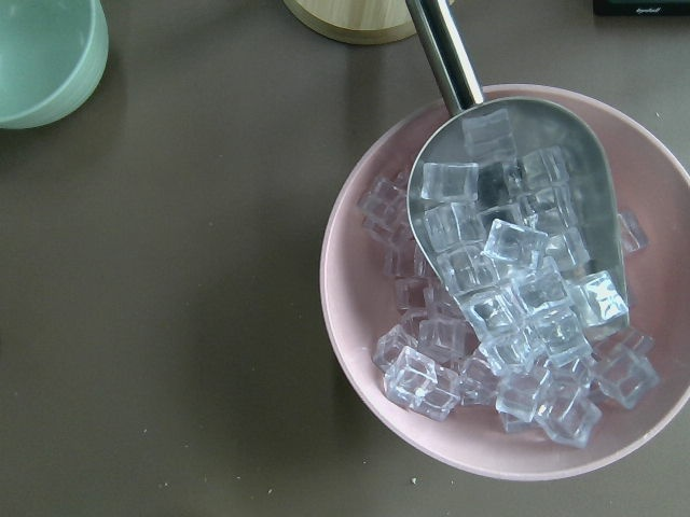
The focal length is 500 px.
Looking through the camera, the pink ice bowl near (361, 302) is about 0.307 meters away.
The distance between the lens and point (111, 246) is 0.367 meters.
The actual distance between point (281, 112) and the pink ice bowl near (361, 302) is close to 0.158 meters.
The photo places point (466, 499) at a depth of 0.334 meters.
Seen from the camera, of point (142, 404) and point (505, 247) the further one is point (142, 404).
The depth of point (281, 112) is 0.368 meters.
